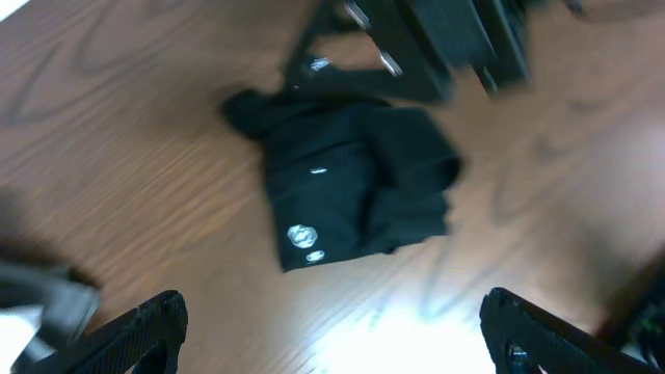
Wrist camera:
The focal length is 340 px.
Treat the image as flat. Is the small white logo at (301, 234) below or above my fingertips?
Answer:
above
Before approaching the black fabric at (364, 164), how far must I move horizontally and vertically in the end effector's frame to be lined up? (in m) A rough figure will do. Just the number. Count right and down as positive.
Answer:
[0.03, 0.05]
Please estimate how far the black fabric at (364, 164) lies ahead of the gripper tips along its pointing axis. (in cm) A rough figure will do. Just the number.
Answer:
22
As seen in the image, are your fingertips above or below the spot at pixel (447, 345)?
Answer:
above
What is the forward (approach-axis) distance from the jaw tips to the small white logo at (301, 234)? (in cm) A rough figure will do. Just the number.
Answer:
20
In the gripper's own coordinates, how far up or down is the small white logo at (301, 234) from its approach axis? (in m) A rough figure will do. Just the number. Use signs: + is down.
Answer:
0.11
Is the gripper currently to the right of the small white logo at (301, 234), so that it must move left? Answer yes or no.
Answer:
yes
